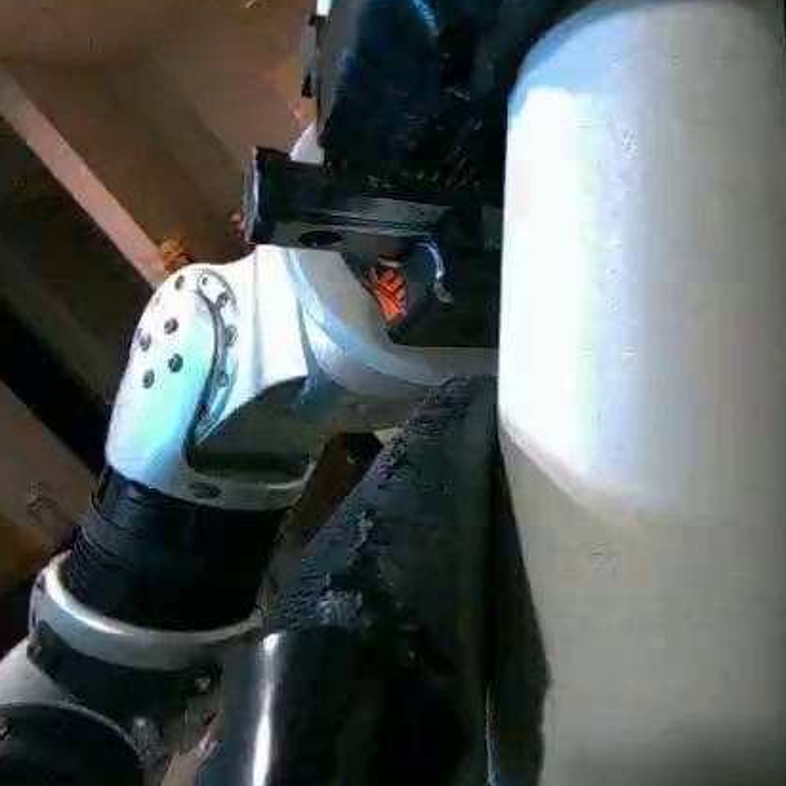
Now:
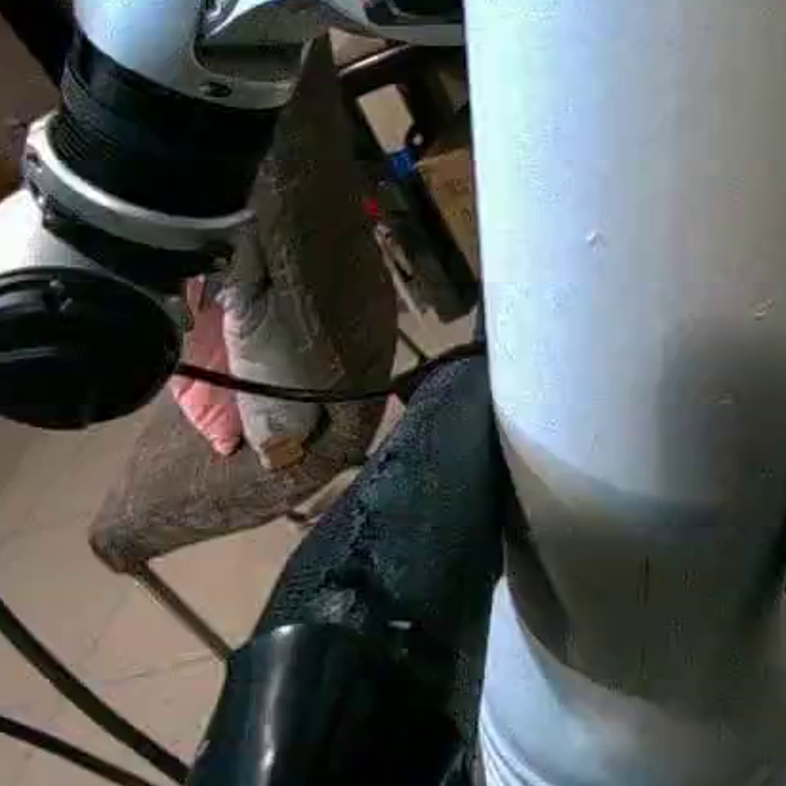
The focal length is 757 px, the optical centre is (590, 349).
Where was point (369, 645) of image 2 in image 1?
on the gripper
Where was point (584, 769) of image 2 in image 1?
out of view
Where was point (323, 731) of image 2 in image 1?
on the gripper
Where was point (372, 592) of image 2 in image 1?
on the gripper
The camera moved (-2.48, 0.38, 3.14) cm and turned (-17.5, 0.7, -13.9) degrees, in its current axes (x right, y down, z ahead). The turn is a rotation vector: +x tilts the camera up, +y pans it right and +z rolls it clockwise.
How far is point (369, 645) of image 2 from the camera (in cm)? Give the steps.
In image 1: it moves with the camera, so can't triangulate
Depth ≈ 6.2 cm
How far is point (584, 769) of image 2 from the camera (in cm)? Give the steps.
In image 1: out of view, so can't triangulate
Depth ≈ 10.0 cm
